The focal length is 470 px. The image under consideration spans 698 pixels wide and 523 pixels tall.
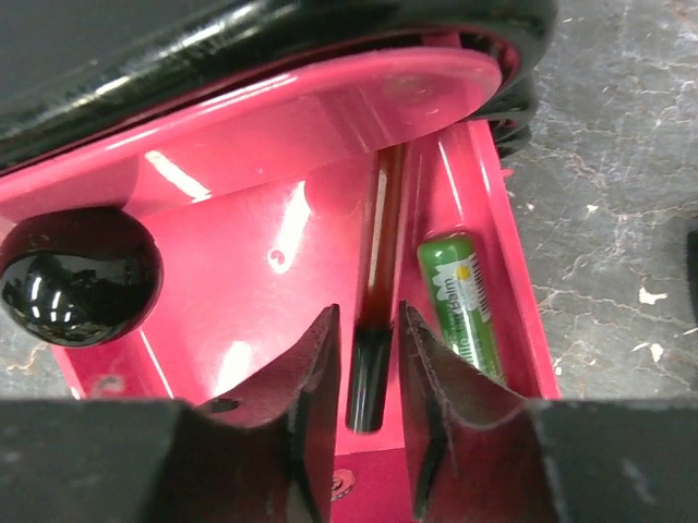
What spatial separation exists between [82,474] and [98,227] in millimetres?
74

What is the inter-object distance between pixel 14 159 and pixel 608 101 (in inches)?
8.31

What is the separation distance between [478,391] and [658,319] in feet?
0.542

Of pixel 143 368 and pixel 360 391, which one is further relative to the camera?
pixel 143 368

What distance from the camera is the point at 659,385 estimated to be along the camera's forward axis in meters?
0.201

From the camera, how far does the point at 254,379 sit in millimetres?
90

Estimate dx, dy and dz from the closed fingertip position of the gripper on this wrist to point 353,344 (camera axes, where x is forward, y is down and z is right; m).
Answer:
(0.000, 0.009, -0.005)

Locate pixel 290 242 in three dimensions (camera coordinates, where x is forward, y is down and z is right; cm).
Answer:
(17.4, -0.7, -2.1)

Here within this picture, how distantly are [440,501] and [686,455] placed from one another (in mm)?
51

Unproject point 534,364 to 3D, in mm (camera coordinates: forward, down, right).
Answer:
(128, 29, 52)

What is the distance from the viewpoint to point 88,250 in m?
0.094

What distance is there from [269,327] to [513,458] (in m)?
0.148

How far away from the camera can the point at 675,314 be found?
0.196 m

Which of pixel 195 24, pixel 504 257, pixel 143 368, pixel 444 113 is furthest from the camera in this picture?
pixel 143 368

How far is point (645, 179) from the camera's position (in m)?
0.195

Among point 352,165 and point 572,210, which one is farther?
point 572,210

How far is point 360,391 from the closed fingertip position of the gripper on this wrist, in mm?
24

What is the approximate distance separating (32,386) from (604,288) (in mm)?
363

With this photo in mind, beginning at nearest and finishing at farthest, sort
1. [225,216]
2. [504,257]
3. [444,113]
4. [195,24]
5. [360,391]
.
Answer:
[195,24] < [444,113] < [504,257] < [360,391] < [225,216]

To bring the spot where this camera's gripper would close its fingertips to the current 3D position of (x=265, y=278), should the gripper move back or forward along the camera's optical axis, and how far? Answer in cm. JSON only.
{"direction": "forward", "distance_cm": 3.2}

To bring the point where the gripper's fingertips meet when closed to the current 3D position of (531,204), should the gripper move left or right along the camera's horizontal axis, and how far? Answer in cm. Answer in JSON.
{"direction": "right", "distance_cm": 7.7}

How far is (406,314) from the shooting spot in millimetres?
134

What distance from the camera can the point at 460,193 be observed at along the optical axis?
14.8 centimetres

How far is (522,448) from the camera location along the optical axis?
4.1 centimetres

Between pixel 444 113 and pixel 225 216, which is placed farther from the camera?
pixel 225 216

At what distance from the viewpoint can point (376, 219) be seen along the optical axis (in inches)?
5.37

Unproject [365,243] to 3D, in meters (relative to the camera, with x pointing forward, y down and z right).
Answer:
(0.140, -0.005, 0.005)
